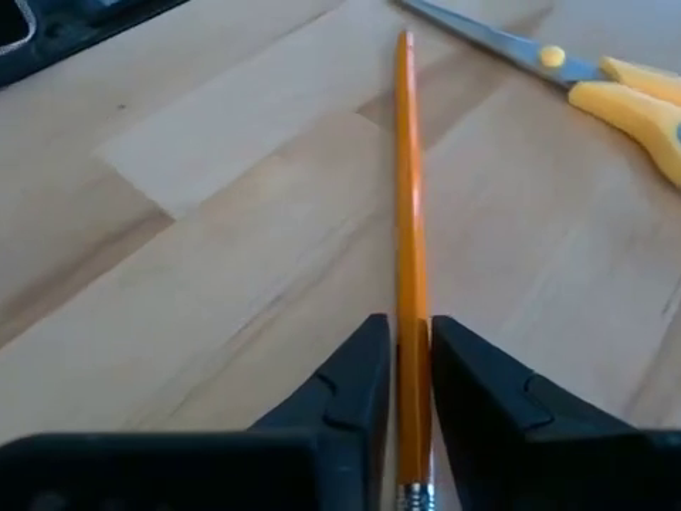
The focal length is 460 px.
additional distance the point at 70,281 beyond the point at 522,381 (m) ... 0.034
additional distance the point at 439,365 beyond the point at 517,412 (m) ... 0.030
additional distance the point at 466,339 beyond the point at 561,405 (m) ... 0.025
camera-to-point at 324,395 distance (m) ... 0.067
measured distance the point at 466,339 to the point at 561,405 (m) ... 0.027
